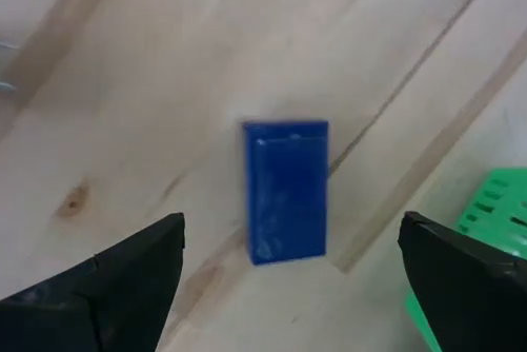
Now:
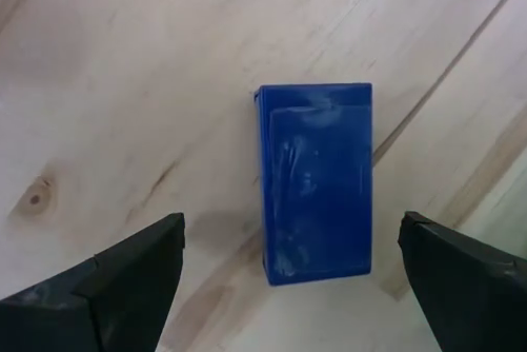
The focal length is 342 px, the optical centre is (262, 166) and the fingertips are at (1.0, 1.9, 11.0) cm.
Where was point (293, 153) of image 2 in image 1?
[271, 171]
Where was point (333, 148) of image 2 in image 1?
[301, 167]
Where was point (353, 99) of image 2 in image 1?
[315, 133]
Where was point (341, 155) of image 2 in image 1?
[306, 172]
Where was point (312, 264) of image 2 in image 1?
[284, 249]
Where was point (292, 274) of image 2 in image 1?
[269, 257]
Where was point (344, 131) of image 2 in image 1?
[308, 155]
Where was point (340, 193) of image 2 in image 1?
[304, 199]
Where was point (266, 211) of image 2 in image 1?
[251, 213]
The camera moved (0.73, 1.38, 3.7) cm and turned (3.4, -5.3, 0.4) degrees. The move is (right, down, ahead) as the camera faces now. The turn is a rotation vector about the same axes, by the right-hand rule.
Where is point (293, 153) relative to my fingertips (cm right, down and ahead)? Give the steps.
Match in image 1: (271, 171)
Lens distortion: small
Without the rotation = (271, 171) rotated by (-3.4, 5.3, -0.4) degrees = (303, 191)
Shift in y = 191 − 153 = 38 px
Pixels from centre = 191 − 166 = 25 px
Depth = (focal length × move down − pixels from centre × move ahead) ÷ shift = (342 × 1.38 − 25 × 3.7) ÷ 38 = (471.96 − 92.5) ÷ 38 = 379.46 ÷ 38 = 10.0 cm
Right of the camera = (x − centre x) × depth ÷ focal length = (293 − 262) × 10.0 ÷ 342 = 0.9 cm
Down from the camera = (y − centre y) × depth ÷ focal length = (153 − 166) × 10.0 ÷ 342 = -0.4 cm
Offset = (right, down, depth) − fingertips = (0.9, -0.4, 10.0) − (1.0, 1.9, 11.0) = (-0.1, -2.3, -1.0) cm
Between the fingers? no
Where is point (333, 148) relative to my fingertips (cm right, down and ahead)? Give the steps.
Match in image 1: (301, 167)
Lens distortion: small
Without the rotation = (301, 167) rotated by (-3.4, 5.3, -0.4) degrees = (334, 187)
Shift in y = 187 − 148 = 39 px
Pixels from centre = 187 − 166 = 21 px
Depth = (focal length × move down − pixels from centre × move ahead) ÷ shift = (342 × 1.38 − 21 × 3.7) ÷ 39 = (471.96 − 77.7) ÷ 39 = 394.26 ÷ 39 = 10.1 cm
Right of the camera = (x − centre x) × depth ÷ focal length = (333 − 262) × 10.1 ÷ 342 = 2.1 cm
Down from the camera = (y − centre y) × depth ÷ focal length = (148 − 166) × 10.1 ÷ 342 = -0.5 cm
Offset = (right, down, depth) − fingertips = (2.1, -0.5, 10.1) − (1.0, 1.9, 11.0) = (1.1, -2.4, -0.9) cm
Between the fingers? no
